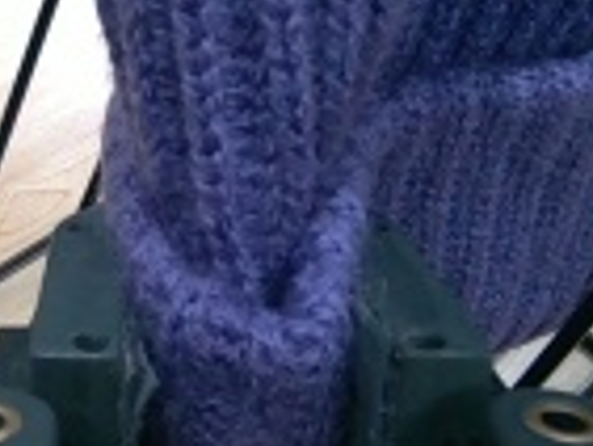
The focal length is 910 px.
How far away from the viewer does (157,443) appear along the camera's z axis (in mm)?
85

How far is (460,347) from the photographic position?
0.256ft

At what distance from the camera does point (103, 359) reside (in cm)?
7.3

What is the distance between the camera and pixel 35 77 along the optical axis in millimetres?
360

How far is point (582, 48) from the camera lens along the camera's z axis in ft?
0.369

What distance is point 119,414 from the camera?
0.074 meters

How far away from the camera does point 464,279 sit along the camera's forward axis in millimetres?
130

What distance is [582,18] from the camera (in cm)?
12.3

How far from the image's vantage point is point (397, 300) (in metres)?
0.087
